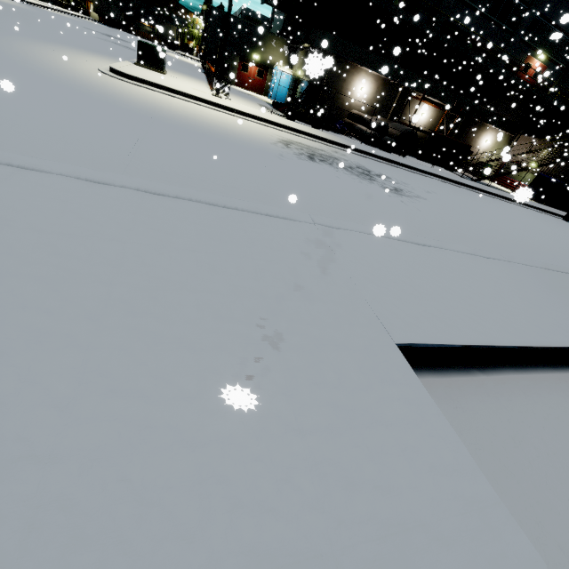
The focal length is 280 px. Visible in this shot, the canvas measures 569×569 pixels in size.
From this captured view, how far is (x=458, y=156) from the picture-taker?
21.0 metres

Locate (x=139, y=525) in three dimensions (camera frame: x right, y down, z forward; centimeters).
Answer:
(-61, 102, 120)

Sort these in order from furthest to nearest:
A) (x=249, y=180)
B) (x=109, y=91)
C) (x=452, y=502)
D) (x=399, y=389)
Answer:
(x=109, y=91) → (x=249, y=180) → (x=399, y=389) → (x=452, y=502)

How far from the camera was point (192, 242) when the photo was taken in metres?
3.09

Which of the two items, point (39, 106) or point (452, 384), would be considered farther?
point (39, 106)

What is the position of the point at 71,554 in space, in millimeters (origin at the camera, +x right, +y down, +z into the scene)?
(-811, 1028, 1084)

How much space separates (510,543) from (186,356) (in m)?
2.20

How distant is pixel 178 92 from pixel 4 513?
49.5ft

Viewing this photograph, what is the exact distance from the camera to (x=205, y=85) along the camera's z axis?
1786 centimetres

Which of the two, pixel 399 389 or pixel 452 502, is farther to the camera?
pixel 399 389

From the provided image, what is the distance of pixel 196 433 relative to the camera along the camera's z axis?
1.57 metres

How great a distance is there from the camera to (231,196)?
5.23 meters

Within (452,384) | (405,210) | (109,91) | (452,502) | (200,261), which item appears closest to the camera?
(452,502)

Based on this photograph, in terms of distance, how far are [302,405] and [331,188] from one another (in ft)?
23.5

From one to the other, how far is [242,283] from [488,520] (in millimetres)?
2399

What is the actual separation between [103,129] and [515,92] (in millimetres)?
37053

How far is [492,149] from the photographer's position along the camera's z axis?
31125mm

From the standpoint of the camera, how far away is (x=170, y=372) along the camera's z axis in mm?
1802

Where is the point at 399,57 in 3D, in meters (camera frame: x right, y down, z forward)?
(9.53, -18.80, 23.55)

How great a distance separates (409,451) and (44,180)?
432 centimetres

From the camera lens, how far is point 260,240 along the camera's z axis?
359 cm

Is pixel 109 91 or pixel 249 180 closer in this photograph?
pixel 249 180

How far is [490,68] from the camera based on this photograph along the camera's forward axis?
74.2 ft
